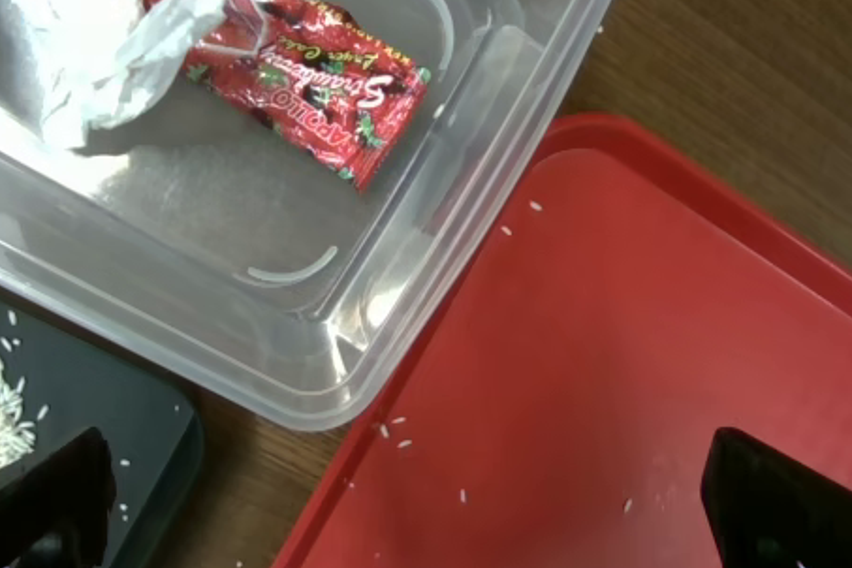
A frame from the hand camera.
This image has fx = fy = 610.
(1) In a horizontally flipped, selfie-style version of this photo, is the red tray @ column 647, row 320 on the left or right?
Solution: left
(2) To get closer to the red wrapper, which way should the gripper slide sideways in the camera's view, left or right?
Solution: left
